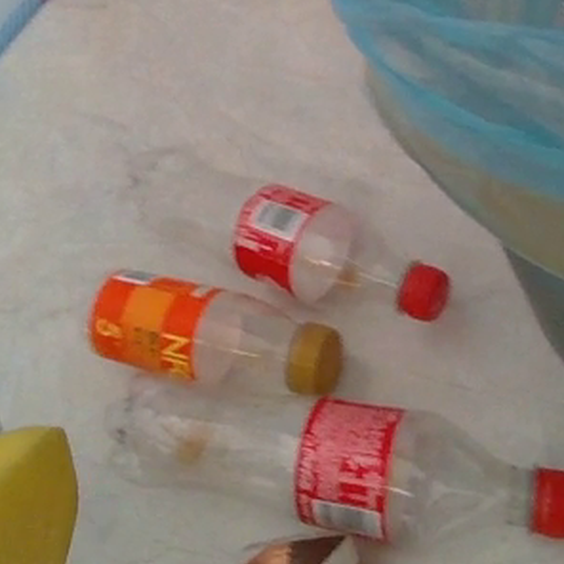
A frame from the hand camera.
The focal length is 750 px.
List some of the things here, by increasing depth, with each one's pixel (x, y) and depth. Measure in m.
- clear plastic bottle: [181, 330]; 0.429 m
- clear plastic bottle: [313, 246]; 0.432 m

